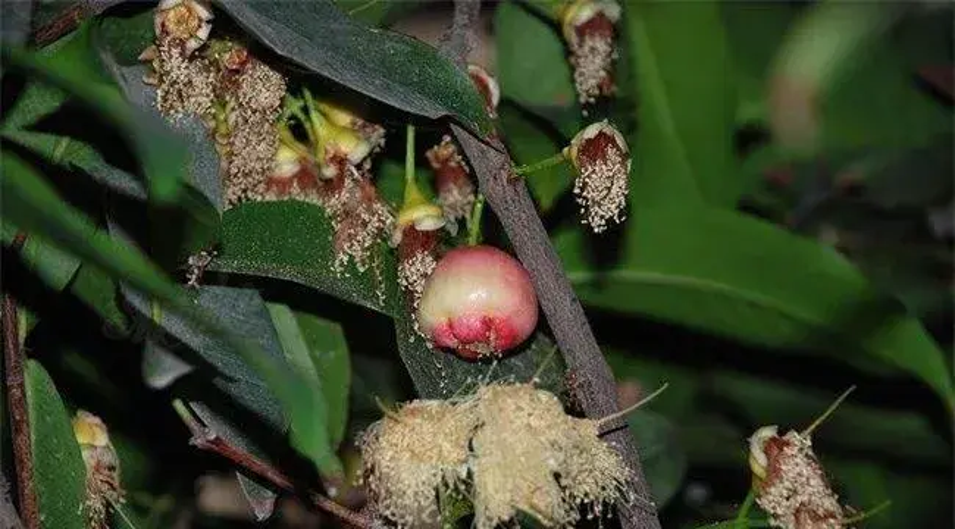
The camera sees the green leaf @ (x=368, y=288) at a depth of 0.627 meters.
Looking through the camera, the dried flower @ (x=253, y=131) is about 0.626 meters away.
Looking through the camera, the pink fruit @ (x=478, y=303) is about 0.600 meters away.
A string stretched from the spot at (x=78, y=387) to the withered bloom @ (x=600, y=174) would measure 0.168 meters.
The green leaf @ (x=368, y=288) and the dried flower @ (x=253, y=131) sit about 0.049 meters from each other.
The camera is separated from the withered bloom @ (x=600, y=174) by 0.616 meters.
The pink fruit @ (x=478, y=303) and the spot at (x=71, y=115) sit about 0.117 meters from each other.
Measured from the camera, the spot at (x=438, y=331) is 0.614 meters away.
